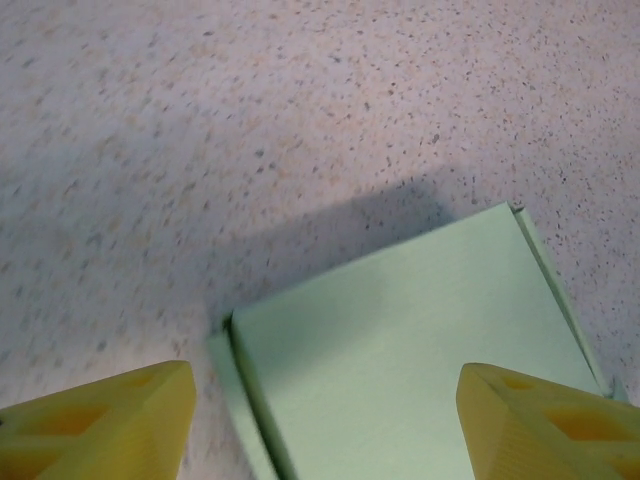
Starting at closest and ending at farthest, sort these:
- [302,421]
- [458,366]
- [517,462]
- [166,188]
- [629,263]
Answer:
[517,462], [302,421], [458,366], [166,188], [629,263]

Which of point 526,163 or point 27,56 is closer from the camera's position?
point 27,56

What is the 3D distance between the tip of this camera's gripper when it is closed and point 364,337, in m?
0.056

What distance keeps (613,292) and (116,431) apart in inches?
11.68

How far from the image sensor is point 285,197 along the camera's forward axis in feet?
0.635

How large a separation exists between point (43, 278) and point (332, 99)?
0.162 metres

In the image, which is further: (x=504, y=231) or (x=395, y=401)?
(x=504, y=231)

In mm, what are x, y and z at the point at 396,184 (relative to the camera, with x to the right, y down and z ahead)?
(43, -31, 217)

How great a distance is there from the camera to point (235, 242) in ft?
0.591

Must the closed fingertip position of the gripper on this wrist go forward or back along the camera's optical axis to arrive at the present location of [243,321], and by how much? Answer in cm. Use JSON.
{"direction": "forward", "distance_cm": 4.2}

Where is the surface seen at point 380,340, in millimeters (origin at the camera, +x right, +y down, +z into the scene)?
(23, 38, 148)

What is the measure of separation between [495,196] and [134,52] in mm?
214

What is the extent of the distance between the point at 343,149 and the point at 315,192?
0.031 m

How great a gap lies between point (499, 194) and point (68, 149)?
23.2 centimetres

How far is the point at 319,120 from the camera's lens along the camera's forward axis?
210 millimetres

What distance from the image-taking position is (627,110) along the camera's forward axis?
30.5 cm

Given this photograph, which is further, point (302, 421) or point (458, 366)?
point (458, 366)

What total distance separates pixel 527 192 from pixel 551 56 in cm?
12.2

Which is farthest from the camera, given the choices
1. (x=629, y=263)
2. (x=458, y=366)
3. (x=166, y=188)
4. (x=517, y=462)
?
(x=629, y=263)

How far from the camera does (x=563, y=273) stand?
24.3 centimetres

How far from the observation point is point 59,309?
151 millimetres

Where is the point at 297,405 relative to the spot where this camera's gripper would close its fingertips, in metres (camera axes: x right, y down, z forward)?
(-0.009, 0.023, 0.040)

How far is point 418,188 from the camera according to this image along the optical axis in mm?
221

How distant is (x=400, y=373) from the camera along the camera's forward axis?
0.483ft

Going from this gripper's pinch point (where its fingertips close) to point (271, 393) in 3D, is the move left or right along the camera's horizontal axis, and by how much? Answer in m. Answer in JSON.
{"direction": "left", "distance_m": 0.018}

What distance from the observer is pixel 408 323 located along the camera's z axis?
15.3 centimetres

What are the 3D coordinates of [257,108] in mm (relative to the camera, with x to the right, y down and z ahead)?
(-32, -67, 200)
